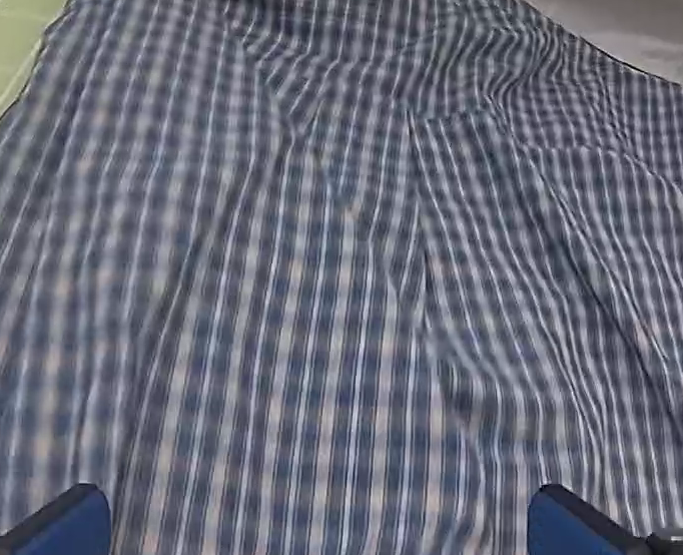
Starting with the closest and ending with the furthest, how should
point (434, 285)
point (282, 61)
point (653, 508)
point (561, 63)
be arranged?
point (653, 508) < point (434, 285) < point (282, 61) < point (561, 63)

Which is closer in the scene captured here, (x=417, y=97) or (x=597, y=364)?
(x=597, y=364)

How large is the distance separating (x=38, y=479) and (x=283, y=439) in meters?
0.08

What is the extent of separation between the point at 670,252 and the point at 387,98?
0.532 ft

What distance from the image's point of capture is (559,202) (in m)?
0.33

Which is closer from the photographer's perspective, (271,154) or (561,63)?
(271,154)

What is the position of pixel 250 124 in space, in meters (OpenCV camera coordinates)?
(-0.036, -0.061, 0.291)

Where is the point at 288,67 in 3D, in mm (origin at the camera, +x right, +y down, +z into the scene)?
(-25, -104, 359)

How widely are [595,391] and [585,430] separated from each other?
0.096ft

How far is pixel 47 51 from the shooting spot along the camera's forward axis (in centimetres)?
29.3

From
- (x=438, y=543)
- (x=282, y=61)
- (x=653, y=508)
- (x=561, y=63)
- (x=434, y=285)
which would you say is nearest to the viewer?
(x=438, y=543)

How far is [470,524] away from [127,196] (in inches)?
6.26

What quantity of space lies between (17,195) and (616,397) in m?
0.25

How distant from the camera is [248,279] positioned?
0.841ft

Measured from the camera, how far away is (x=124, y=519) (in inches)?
7.71

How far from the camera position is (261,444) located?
9.00 inches

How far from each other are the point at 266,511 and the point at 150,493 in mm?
36

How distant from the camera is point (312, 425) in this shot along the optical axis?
237mm

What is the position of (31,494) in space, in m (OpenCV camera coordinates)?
(-0.089, 0.062, 0.195)

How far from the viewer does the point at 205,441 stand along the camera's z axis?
0.22 m

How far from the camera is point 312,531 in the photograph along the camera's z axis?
21.7 cm

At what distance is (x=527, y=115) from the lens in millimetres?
397
